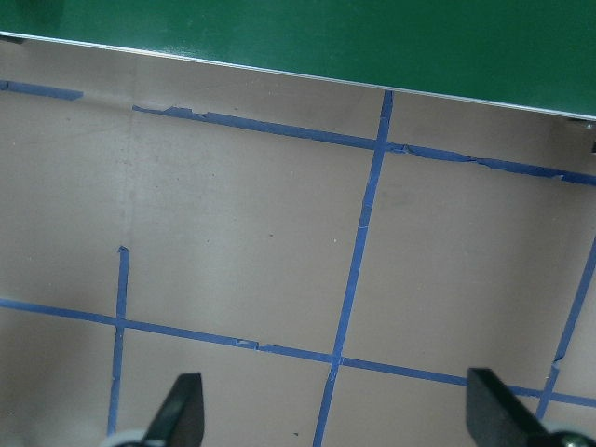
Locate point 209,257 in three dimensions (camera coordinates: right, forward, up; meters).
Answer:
(-0.097, 0.464, -0.036)

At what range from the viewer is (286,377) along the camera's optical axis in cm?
49.1

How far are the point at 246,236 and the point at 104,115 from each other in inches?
7.33

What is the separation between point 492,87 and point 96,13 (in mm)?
320

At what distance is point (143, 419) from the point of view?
514 millimetres

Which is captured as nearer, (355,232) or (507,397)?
(507,397)

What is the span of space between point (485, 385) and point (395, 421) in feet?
1.348

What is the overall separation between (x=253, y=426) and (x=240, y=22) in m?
0.431

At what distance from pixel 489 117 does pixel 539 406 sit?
32.7 centimetres

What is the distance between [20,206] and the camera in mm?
461

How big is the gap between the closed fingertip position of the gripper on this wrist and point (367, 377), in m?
0.352

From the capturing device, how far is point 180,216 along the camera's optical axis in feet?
1.493

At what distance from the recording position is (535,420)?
0.370 feet

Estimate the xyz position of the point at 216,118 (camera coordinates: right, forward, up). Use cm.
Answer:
(-8.3, 43.0, 10.4)

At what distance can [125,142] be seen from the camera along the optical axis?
0.440 metres

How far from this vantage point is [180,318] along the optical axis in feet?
1.579

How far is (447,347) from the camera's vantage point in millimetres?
474

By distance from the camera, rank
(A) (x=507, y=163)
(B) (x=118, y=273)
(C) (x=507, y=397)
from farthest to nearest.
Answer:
(B) (x=118, y=273)
(A) (x=507, y=163)
(C) (x=507, y=397)

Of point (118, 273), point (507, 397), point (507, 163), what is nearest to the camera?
point (507, 397)

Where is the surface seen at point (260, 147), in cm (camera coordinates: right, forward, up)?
(-4.0, 43.5, 7.6)

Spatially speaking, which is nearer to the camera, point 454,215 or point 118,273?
point 454,215

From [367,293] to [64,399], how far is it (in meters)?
0.380

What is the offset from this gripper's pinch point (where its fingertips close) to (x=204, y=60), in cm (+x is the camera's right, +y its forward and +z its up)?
(-8.8, 18.8, 18.9)

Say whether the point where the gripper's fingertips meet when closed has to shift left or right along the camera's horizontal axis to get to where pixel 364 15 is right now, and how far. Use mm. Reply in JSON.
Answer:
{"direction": "right", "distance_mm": 39}

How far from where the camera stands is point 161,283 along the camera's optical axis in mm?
473

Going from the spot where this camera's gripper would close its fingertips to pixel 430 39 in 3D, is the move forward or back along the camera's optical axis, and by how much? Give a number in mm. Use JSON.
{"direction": "forward", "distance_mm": 178}
